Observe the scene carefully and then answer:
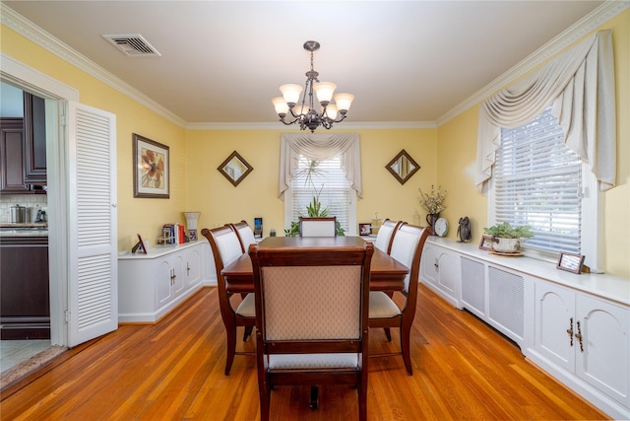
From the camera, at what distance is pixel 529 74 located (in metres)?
2.60

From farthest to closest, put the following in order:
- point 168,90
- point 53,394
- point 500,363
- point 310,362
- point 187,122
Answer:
point 187,122, point 168,90, point 500,363, point 53,394, point 310,362

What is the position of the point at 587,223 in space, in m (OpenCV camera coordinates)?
(1.98, 0.09, 2.04)

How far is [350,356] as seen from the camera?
1.39 metres

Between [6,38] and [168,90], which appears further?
[168,90]

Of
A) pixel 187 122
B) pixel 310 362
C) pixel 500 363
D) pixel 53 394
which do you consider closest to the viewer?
pixel 310 362

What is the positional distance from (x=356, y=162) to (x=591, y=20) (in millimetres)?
2860

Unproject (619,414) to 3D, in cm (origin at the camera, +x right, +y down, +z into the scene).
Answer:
(164, 109, 150)

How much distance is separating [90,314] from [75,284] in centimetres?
32

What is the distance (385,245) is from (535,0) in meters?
2.10

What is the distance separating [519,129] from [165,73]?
3.56 m

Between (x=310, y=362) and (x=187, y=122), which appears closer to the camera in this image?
(x=310, y=362)

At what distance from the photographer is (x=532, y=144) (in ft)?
8.57

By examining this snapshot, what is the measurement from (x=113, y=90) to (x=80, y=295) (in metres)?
2.08

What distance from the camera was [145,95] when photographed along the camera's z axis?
133 inches

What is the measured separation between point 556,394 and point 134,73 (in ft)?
14.1

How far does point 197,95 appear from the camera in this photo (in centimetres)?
334

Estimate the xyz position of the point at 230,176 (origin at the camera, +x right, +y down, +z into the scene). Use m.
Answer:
(-1.36, -0.54, 4.52)

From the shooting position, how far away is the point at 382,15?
1.93 metres

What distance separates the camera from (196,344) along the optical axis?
7.96 ft

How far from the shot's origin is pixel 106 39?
7.29 feet

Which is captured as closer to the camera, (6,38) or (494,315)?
(6,38)

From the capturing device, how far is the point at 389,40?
2232 mm
